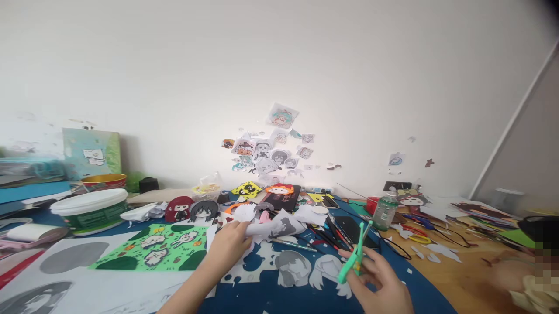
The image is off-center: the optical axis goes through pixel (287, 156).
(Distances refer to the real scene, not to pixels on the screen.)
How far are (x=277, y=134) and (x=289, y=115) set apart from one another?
0.434 ft

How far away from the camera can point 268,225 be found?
36.5cm

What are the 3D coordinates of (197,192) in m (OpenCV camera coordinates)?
(-0.313, 0.166, 0.482)

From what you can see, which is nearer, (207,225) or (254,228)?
(254,228)

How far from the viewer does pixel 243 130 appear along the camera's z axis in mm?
675

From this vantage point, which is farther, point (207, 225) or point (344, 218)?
point (344, 218)

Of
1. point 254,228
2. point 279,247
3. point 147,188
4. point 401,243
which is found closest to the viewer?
point 254,228

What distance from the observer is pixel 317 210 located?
0.56m

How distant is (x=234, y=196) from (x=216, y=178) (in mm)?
200

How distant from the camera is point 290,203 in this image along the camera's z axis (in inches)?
22.57

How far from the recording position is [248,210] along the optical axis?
1.752 ft

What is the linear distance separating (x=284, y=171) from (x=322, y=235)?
16.30 inches

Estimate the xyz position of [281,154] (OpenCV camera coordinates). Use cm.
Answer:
(-3.2, -1.3, 74.1)

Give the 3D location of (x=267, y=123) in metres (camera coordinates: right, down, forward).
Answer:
(-0.098, -0.212, 0.679)

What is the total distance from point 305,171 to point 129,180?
2.872 ft

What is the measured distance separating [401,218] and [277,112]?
92.1 cm

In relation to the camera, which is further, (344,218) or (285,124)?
(285,124)

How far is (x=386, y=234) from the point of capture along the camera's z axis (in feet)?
1.97

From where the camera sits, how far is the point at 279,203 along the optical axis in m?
0.57

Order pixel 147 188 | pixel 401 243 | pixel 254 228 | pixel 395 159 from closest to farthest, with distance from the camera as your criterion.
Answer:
1. pixel 254 228
2. pixel 401 243
3. pixel 147 188
4. pixel 395 159

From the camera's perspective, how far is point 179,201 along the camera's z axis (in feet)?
1.67

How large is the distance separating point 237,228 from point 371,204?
0.64 m

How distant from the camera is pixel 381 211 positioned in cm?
56.8
